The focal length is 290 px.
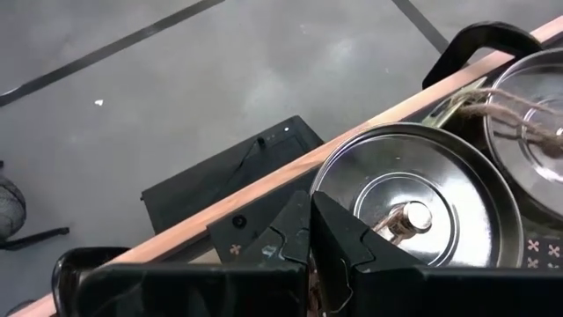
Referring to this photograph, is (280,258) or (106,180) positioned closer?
(280,258)

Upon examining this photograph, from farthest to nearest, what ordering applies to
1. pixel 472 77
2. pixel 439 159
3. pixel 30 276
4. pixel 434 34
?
1. pixel 434 34
2. pixel 30 276
3. pixel 472 77
4. pixel 439 159

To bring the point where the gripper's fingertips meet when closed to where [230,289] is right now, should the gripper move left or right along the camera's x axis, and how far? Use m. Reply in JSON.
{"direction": "left", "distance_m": 0.017}

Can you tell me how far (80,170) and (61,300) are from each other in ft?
4.034

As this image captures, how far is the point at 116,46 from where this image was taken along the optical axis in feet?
4.852

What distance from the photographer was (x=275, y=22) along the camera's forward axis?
56.44 inches

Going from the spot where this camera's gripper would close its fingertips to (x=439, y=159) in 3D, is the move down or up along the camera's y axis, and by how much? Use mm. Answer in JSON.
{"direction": "up", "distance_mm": 20}

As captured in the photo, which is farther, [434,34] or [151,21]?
[151,21]

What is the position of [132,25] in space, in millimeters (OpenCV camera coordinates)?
(-812, -733, 1516)

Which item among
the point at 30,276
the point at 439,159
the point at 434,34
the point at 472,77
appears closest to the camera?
the point at 439,159

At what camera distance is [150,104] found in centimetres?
134.6

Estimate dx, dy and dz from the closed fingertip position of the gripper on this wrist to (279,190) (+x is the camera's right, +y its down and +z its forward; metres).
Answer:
(-0.015, 0.012, 0.199)

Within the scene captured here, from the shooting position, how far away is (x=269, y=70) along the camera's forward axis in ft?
4.421

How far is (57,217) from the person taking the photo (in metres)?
1.206

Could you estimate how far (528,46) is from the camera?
321 millimetres

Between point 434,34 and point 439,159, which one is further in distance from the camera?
point 434,34

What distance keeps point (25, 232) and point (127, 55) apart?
3.050ft

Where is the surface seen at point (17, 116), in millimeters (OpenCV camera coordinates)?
(-1316, -222, 1394)

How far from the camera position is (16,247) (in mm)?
1172

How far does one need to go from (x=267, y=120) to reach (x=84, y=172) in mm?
850

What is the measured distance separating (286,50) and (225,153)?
33.17 inches

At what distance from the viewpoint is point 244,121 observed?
1273mm

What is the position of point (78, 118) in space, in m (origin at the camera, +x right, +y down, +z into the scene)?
(-0.985, -0.208, 1.357)

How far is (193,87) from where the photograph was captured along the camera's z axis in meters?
1.354

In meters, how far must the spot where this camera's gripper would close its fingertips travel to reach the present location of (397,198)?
0.038

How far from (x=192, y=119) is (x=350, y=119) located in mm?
710

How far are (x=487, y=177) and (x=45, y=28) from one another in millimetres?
2153
